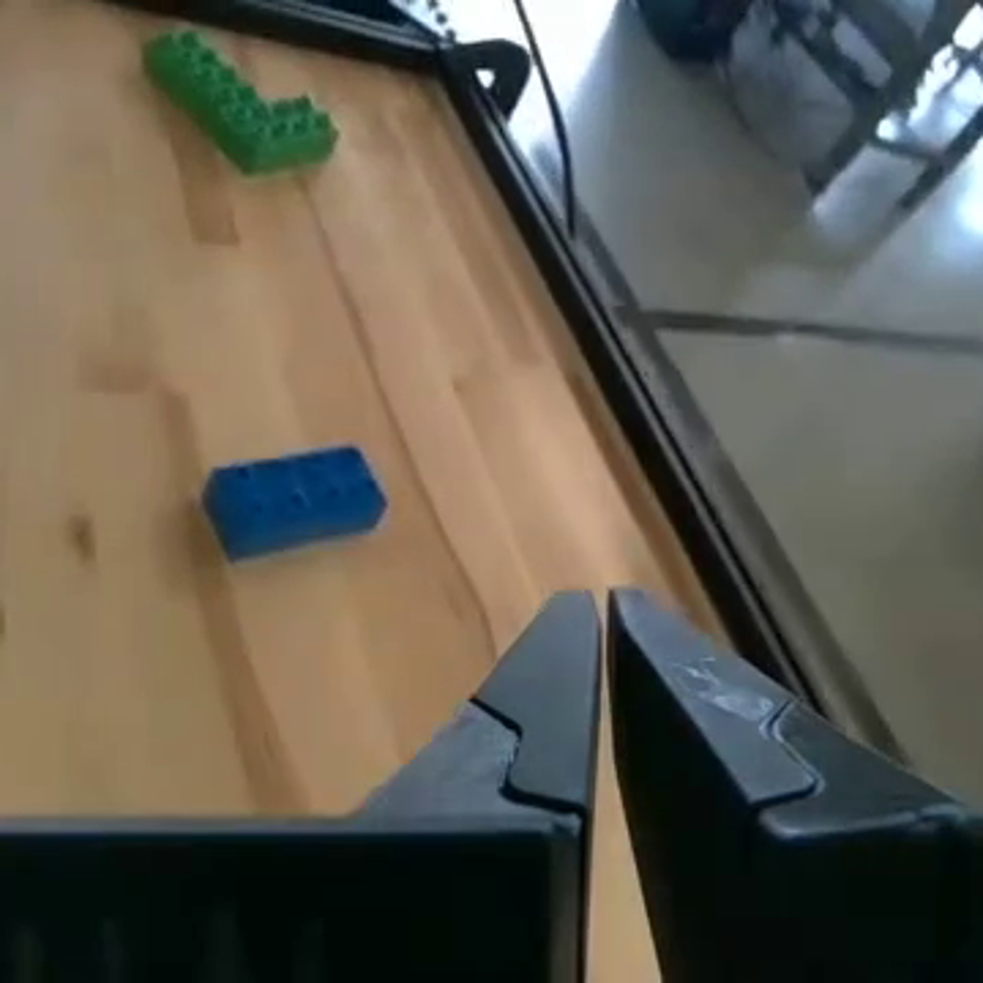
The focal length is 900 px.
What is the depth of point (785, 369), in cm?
227.9
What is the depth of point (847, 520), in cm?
200.9
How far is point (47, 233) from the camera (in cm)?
39.4
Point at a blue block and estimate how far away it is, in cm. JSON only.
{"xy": [282, 503], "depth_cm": 34.0}
